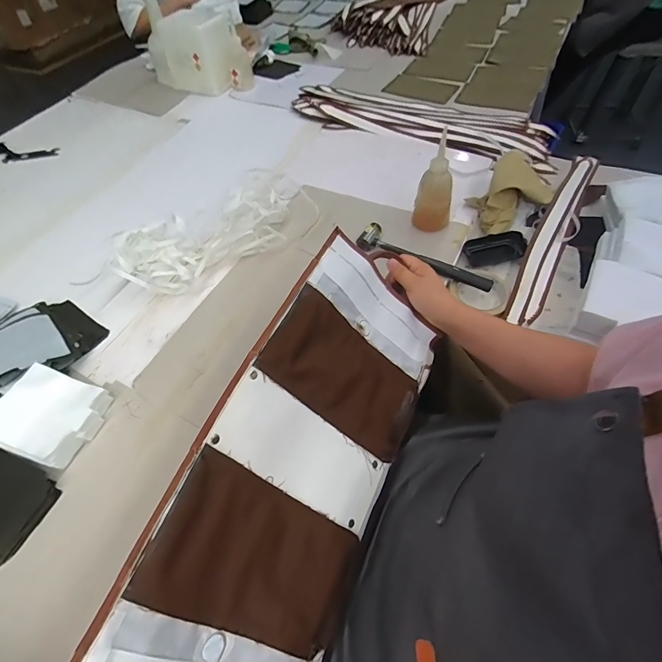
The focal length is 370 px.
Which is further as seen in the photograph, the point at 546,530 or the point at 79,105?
the point at 79,105

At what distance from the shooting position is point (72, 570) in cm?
43.0

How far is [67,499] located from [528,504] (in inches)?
20.83

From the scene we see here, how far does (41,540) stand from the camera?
0.446 metres

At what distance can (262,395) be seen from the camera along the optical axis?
39.7 centimetres

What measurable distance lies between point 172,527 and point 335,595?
21.7 cm

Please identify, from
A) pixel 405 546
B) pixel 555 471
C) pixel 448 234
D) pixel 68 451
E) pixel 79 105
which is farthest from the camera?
pixel 79 105

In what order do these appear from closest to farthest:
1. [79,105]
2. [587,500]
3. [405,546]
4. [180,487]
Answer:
[587,500] → [180,487] → [405,546] → [79,105]

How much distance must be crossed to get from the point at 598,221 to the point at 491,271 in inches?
9.89

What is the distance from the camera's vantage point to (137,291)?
658 mm

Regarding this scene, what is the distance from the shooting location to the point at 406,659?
34.1 cm

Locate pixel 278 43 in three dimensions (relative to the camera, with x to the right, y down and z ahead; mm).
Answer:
(-168, -930, 1199)

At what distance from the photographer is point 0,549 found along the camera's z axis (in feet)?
1.422

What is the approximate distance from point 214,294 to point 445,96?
84.7 cm

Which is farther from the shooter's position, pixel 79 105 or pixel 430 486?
pixel 79 105

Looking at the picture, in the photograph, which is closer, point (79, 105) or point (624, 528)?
point (624, 528)

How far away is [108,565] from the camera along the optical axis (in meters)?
0.434

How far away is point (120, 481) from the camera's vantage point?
48.7 cm

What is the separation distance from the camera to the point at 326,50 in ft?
3.800

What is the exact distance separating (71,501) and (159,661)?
0.894 feet

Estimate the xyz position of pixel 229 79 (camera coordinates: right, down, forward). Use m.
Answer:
(-0.286, -0.711, 1.046)

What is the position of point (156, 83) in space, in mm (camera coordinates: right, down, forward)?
(-534, -758, 1135)

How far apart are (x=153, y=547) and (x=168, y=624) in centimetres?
6.2
